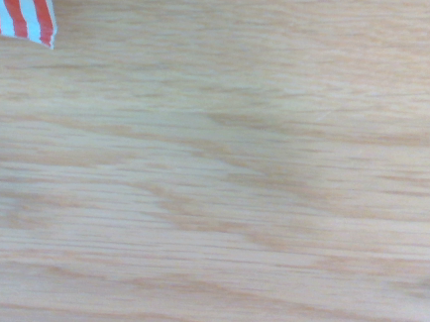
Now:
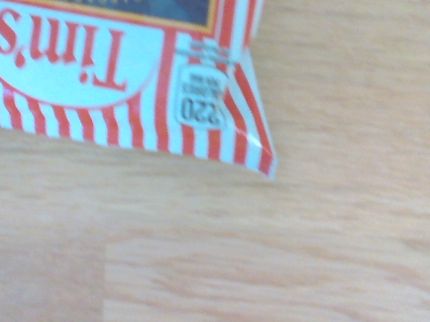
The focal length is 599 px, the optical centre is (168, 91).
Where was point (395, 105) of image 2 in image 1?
out of view
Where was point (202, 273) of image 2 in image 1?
[0, 159]
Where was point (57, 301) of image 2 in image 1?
out of view
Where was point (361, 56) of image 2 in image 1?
out of view
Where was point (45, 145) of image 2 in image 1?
out of view
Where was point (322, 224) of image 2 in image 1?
[128, 105]
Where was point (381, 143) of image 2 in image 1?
[191, 20]
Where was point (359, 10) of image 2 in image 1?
out of view
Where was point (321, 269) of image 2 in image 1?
[126, 152]
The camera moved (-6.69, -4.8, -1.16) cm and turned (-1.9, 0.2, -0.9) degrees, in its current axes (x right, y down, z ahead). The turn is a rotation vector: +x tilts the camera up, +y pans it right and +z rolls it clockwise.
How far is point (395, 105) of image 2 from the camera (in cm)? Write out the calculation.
Match in image 1: out of view, so can't triangulate
Depth by eye ≈ 21.1 cm
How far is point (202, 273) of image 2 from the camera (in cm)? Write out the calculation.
Match in image 1: (0, 159)
Lens distortion: small
With the camera's turn undone = (0, 159) rotated by (1.9, -0.2, 0.9) degrees = (-3, 136)
Shift in x = -3 - 202 = -205 px
Pixels from centre = -3 - 168 = -171 px
Depth = (focal length * move right - pixels from centre * move ahead) / shift = (599 * (-6.69) - (-171) * (-1.16)) / (-205) = (-4007.31 - 198.36) / (-205) = -4205.67 / (-205) = 20.5 cm
